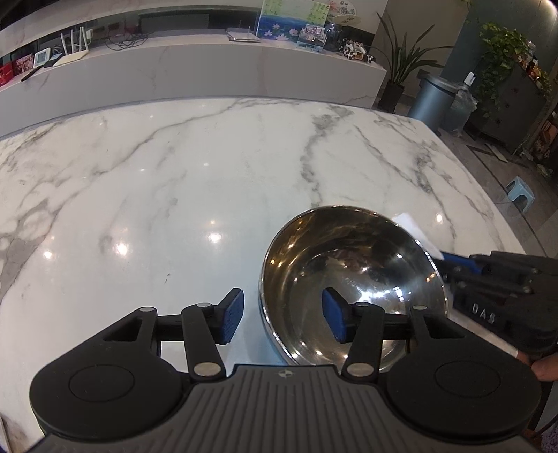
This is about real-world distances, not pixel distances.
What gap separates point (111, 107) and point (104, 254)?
127.7cm

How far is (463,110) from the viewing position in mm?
1525

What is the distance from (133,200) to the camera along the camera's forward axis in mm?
233

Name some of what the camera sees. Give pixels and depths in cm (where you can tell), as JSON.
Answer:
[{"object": "shiny steel bowl", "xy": [351, 275], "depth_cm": 19.4}, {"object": "towel", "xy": [415, 233]}, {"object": "white marble table", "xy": [174, 181], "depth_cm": 25.9}]

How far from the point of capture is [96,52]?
805mm

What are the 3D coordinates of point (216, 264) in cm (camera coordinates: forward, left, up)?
(21.3, 5.7, -2.7)

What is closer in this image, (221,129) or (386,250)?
(386,250)

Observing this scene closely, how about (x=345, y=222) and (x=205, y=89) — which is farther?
(x=205, y=89)

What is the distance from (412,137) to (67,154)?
23.91 inches

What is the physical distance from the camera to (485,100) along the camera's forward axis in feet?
5.224

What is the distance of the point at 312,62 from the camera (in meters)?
1.174

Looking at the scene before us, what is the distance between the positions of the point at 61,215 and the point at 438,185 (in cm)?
52.7

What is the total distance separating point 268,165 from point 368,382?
279mm

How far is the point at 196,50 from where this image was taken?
96.3 centimetres

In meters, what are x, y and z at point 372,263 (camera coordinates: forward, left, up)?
(0.195, -0.069, -0.025)

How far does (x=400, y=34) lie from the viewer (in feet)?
3.999

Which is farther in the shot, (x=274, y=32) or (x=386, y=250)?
(x=274, y=32)

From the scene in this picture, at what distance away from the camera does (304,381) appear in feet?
0.177
